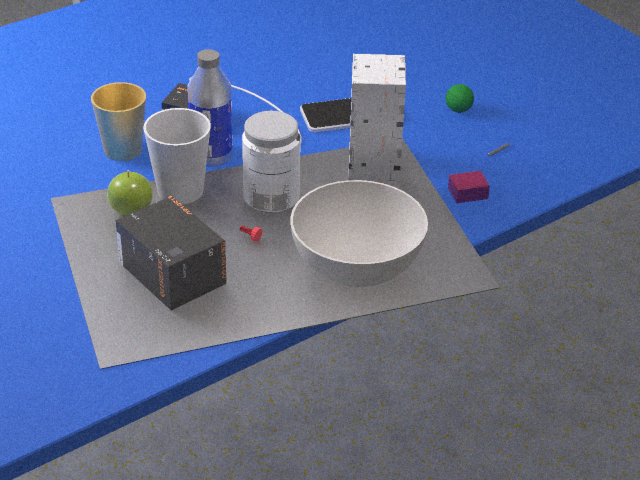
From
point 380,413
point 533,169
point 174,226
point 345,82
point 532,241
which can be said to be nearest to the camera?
point 174,226

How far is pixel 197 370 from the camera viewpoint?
165.9 cm

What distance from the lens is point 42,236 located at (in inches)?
72.98

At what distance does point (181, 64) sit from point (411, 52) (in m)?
0.367

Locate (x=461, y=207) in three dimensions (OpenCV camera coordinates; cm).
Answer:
(19.4, -4.5, 192.0)

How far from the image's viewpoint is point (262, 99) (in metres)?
2.121

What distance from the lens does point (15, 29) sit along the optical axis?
227.7cm

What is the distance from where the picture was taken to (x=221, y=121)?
1943 millimetres

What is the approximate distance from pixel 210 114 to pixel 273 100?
8.40 inches

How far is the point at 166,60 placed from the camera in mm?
2209

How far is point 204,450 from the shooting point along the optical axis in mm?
2767

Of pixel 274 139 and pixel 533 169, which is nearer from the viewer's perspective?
pixel 274 139

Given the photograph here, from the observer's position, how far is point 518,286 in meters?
3.178

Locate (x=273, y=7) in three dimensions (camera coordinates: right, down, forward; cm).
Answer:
(-7.8, -39.0, 234.9)

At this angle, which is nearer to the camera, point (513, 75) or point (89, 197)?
point (89, 197)

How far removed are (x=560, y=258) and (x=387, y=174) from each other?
4.825 ft

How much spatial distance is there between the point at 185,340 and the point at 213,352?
0.040 meters
